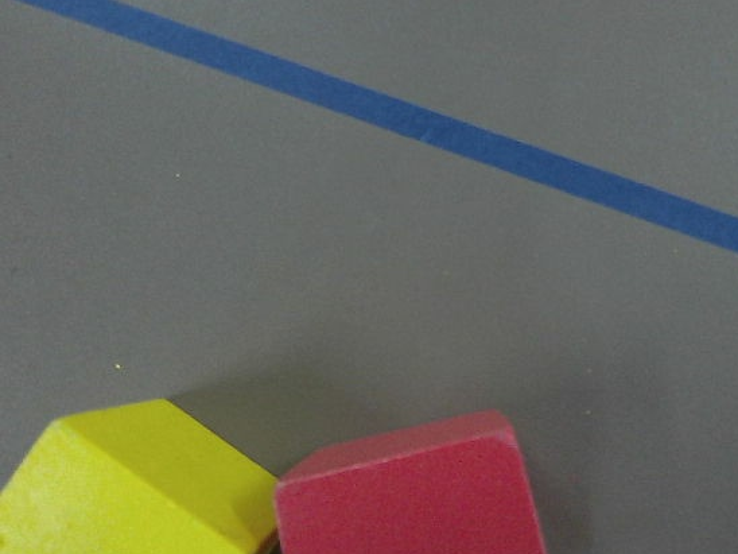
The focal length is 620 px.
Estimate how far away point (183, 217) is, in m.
0.18
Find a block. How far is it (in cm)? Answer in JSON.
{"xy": [423, 503], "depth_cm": 12.1}
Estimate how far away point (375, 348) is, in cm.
17.6
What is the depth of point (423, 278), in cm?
17.8
